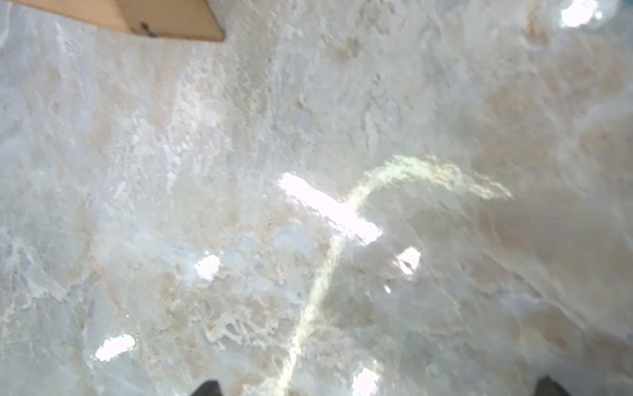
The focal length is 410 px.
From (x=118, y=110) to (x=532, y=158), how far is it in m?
0.13

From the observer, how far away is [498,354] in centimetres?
9.7

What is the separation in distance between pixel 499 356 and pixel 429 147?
0.167 ft

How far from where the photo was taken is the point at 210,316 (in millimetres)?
150

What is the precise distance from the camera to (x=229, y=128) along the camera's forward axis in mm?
126

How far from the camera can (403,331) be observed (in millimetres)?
110

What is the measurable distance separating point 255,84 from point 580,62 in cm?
8.2

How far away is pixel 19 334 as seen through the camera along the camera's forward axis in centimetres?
22.6

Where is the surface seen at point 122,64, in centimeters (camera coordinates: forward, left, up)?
(14.4, 6.2, 4.1)

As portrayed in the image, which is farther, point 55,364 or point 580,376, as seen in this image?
point 55,364

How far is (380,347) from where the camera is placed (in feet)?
0.38

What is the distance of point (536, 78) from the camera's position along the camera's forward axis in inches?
3.06

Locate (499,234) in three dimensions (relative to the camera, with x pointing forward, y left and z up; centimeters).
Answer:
(9.0, -4.2, -0.8)

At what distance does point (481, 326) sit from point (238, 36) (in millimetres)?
96

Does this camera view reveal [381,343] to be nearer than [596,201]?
No

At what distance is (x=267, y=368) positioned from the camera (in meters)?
0.14

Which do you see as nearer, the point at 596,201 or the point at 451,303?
the point at 596,201

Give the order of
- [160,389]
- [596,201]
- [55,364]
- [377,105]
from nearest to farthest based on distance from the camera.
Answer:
[596,201] → [377,105] → [160,389] → [55,364]

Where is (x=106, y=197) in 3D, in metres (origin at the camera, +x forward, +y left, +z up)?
(0.165, 0.074, 0.001)

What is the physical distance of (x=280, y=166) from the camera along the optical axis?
0.12 metres

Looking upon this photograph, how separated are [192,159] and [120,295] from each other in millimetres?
69

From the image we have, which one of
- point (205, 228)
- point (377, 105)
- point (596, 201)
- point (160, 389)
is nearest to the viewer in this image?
point (596, 201)

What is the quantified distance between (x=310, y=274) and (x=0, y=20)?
153 mm
